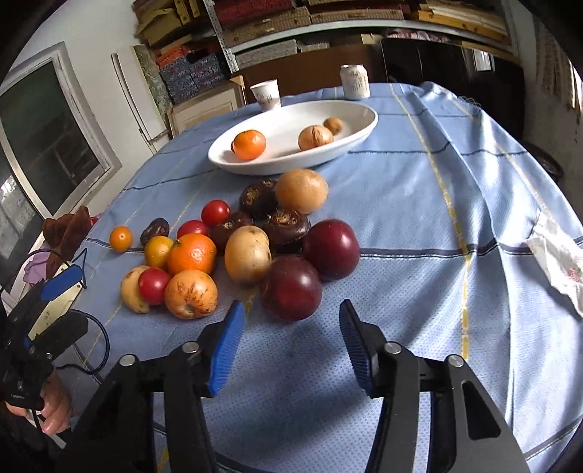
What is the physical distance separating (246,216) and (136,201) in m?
0.332

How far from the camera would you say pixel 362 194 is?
0.208m

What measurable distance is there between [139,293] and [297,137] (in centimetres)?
30.7

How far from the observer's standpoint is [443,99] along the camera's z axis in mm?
349

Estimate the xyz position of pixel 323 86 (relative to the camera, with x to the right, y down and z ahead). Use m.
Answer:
(0.177, -0.942, 1.052)

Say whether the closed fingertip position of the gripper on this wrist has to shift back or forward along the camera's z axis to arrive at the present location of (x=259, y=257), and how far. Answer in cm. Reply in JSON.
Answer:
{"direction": "forward", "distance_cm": 2.2}

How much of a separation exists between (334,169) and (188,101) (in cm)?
160.6

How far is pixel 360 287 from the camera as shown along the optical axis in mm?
147

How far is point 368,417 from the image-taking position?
0.085 m

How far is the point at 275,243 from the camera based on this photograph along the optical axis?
0.174 m

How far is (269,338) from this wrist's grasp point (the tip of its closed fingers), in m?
0.028

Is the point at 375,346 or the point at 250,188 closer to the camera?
the point at 375,346

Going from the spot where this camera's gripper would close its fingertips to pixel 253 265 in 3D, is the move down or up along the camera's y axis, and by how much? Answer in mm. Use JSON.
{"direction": "up", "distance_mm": 25}

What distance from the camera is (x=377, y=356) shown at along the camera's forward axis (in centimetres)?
7.1

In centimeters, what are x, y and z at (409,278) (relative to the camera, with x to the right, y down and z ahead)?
(8.0, 2.1, 13.9)

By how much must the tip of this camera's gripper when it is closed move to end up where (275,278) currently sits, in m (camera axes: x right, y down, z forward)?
(-0.011, -0.019, -0.001)

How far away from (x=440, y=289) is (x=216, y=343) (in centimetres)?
13.5

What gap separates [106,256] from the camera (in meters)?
0.274

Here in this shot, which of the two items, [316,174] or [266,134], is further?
[266,134]

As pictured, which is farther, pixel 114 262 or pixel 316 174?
pixel 114 262

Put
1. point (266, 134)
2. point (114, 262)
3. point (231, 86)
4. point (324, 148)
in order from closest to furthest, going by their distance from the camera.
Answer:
point (324, 148)
point (114, 262)
point (266, 134)
point (231, 86)

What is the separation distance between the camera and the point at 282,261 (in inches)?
5.26

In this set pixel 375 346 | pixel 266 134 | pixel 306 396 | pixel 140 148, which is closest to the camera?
pixel 375 346

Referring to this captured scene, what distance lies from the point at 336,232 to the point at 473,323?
0.110 meters

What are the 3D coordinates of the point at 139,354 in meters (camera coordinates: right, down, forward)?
(-0.127, 0.089, 0.139)

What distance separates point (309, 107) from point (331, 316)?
1.277 feet

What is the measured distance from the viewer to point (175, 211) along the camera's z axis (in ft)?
0.937
